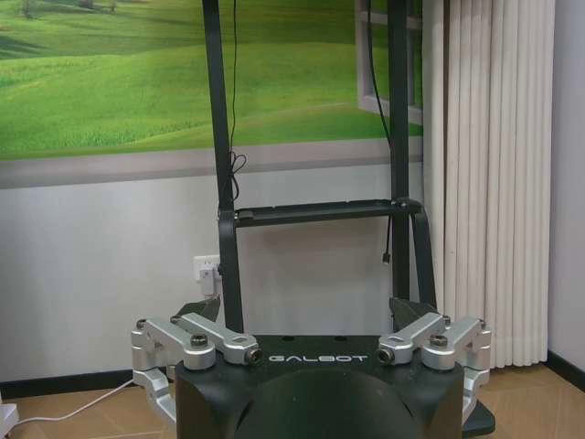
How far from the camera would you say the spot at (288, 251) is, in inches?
47.1 in or so.
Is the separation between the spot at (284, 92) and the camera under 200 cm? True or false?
True.
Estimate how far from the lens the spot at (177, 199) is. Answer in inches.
Approximately 44.7 in.
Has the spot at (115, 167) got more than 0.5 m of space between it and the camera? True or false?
True.
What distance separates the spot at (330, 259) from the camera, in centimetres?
I'd say 121.5 cm.
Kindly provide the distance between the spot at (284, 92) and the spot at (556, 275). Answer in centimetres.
It comes to 103.6 cm.
